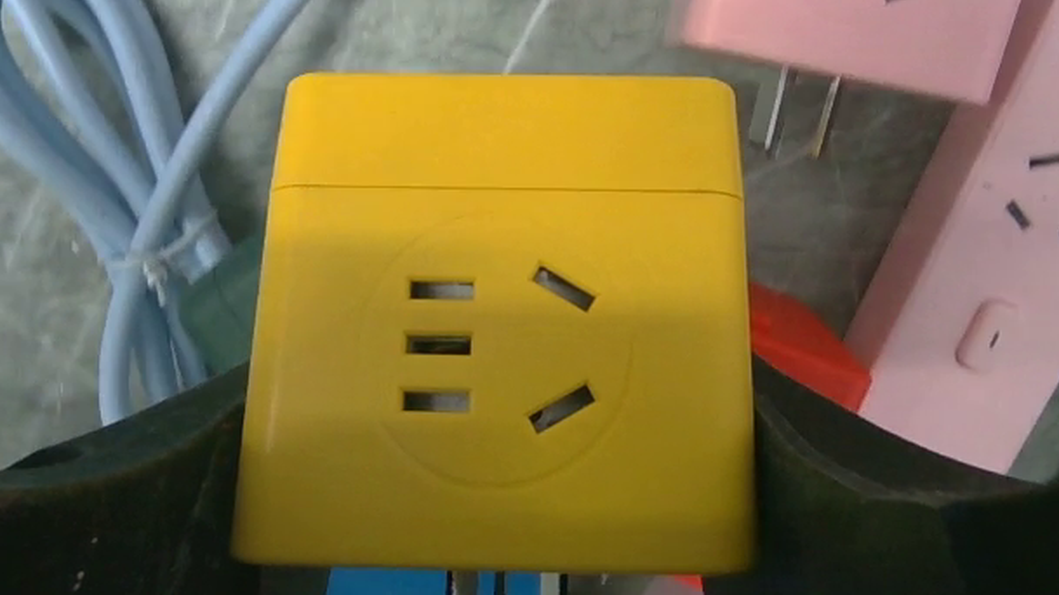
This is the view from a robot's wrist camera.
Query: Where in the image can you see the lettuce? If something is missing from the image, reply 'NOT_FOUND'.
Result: NOT_FOUND
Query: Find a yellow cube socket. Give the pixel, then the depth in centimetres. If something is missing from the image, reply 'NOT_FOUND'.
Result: column 494, row 317, 8.9 cm
